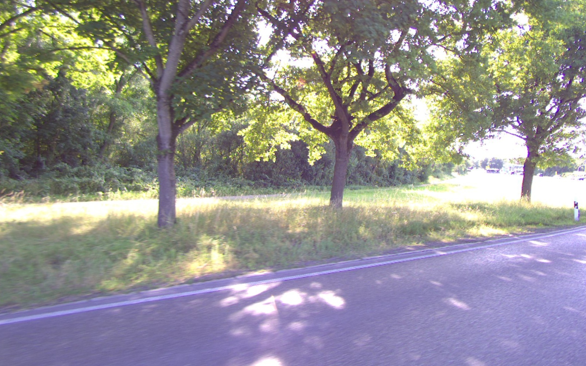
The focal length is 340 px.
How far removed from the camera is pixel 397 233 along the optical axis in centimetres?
912

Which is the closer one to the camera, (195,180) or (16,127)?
(16,127)

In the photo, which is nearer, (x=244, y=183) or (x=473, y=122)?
(x=473, y=122)

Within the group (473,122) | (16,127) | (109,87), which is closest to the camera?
(473,122)

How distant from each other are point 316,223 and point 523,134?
1909cm

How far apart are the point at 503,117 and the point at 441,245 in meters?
17.9

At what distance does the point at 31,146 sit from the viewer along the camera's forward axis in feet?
79.4

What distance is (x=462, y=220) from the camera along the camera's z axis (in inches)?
453

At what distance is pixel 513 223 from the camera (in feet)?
39.2

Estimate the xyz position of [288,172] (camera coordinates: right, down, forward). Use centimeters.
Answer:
(-51, -117, 3781)

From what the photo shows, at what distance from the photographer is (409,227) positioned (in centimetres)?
971

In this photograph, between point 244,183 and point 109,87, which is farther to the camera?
point 109,87

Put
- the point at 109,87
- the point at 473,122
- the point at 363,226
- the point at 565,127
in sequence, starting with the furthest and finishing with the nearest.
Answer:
1. the point at 109,87
2. the point at 565,127
3. the point at 473,122
4. the point at 363,226

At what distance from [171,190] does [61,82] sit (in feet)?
56.6

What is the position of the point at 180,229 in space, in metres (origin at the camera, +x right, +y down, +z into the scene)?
(-2.35, 0.93, 7.14)

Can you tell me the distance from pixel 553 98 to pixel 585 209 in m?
6.46

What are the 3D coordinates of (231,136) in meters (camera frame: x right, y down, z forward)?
(-5.67, -4.12, 31.19)

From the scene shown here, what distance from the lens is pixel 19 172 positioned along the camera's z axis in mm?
19374

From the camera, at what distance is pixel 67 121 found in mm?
21176

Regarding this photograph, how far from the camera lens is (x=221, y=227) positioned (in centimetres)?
843

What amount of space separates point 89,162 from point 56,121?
341 centimetres

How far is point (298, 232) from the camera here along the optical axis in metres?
8.26

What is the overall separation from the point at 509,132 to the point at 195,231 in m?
22.2
